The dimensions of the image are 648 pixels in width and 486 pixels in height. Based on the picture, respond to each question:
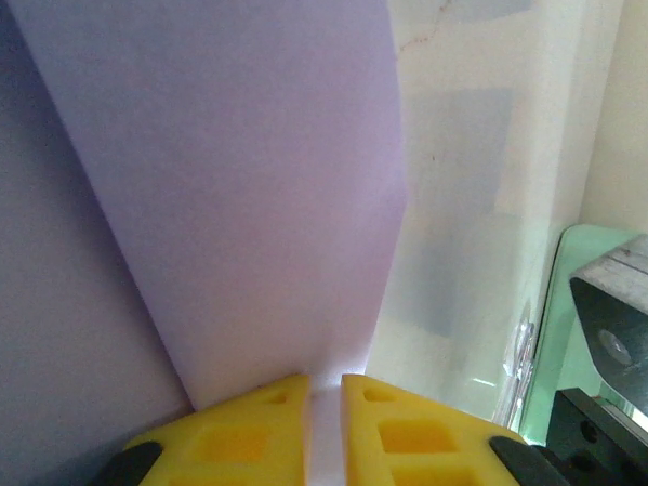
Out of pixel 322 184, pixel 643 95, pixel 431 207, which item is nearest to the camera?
pixel 322 184

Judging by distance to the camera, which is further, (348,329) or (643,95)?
(643,95)

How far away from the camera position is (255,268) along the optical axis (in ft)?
0.263

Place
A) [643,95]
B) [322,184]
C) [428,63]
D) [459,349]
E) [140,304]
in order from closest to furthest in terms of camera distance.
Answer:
[140,304] → [322,184] → [428,63] → [459,349] → [643,95]

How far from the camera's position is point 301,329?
9.5 cm

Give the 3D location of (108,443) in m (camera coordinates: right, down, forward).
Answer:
(-0.033, 0.030, 0.064)

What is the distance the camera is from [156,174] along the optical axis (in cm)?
6.1

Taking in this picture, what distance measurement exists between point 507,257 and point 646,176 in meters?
0.436

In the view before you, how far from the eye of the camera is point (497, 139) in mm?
196

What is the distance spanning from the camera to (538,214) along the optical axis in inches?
12.48

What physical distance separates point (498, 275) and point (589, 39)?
0.249m

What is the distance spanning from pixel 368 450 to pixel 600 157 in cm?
65.4

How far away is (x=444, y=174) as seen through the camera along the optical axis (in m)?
0.151

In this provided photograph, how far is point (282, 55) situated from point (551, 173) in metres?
0.314

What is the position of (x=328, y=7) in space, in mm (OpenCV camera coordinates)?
(1, -47, 83)

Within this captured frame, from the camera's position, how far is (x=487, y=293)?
0.238 metres

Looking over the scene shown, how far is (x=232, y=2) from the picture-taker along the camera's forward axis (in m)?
0.065

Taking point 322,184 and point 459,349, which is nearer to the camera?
point 322,184

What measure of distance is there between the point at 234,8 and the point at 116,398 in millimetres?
63

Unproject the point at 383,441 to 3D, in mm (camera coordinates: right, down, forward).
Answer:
(9, 31, 67)

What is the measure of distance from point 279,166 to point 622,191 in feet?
2.100

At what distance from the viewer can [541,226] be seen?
34.0 cm
